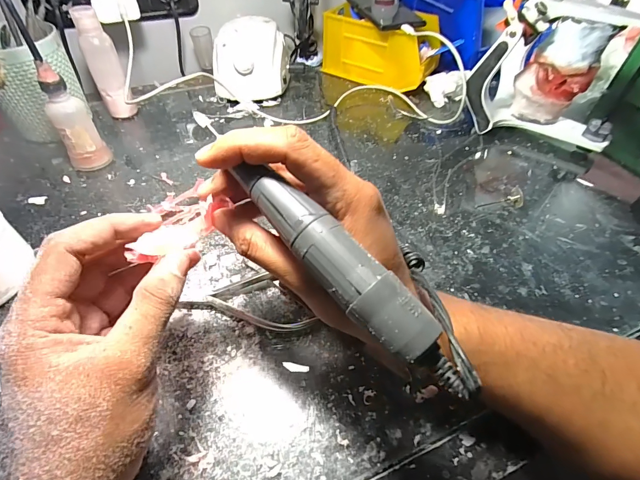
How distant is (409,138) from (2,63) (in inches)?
18.33

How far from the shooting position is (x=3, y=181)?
381 millimetres

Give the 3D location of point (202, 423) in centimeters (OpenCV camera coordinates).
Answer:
(-7.8, 12.3, 22.6)

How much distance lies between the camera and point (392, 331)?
14.2cm

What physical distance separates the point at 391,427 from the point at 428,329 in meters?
0.13

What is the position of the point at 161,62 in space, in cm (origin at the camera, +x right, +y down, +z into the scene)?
(-26.0, -29.1, 57.0)

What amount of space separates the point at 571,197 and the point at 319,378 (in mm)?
362

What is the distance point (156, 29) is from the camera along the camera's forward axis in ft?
1.77

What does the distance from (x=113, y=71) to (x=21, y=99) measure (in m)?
0.11

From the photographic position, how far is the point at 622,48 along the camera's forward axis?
0.61 meters

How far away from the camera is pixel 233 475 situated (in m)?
0.21

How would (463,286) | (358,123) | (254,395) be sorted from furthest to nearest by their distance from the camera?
(358,123), (463,286), (254,395)

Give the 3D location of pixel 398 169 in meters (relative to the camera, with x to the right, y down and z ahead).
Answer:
(0.096, -0.086, 0.426)

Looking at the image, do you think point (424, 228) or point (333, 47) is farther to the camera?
point (333, 47)

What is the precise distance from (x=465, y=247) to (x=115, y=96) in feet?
1.55

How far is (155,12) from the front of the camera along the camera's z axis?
1.692 feet

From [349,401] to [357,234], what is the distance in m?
0.13

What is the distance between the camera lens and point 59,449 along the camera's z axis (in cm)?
14.1

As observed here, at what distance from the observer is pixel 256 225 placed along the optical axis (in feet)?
0.61

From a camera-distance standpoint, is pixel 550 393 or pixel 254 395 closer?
pixel 550 393

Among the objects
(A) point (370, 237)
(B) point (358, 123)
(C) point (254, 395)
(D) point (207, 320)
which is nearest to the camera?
(A) point (370, 237)

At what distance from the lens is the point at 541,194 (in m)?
0.41

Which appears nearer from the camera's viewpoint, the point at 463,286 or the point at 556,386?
the point at 556,386
